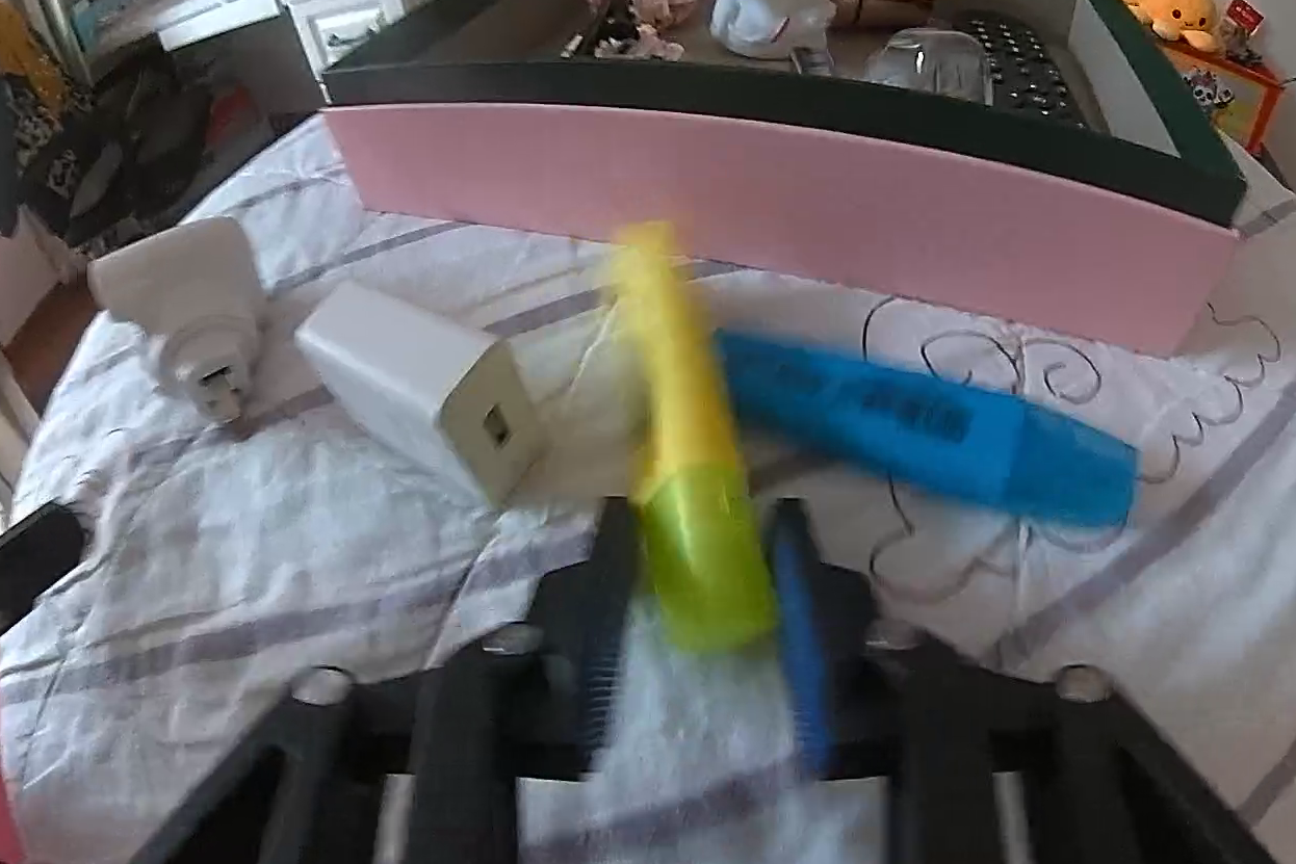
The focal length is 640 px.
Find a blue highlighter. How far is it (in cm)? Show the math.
Pixel: (928, 429)
Edge pixels: (908, 486), (937, 376)
Apparent size = √((937 − 908)² + (486 − 376)²) = 114 px
Physical size ≈ 2.2 cm
Depth = focal length × physical size / apparent size = 640 × 2.2 / 114 = 12.4 cm
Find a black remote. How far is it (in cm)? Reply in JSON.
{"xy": [1021, 64], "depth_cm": 22.1}
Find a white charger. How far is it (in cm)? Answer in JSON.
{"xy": [418, 383], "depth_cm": 11.1}
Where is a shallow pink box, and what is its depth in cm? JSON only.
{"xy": [775, 199], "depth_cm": 15.6}
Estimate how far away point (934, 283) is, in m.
0.157
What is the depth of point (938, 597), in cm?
11.1
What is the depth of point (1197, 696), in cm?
8.5
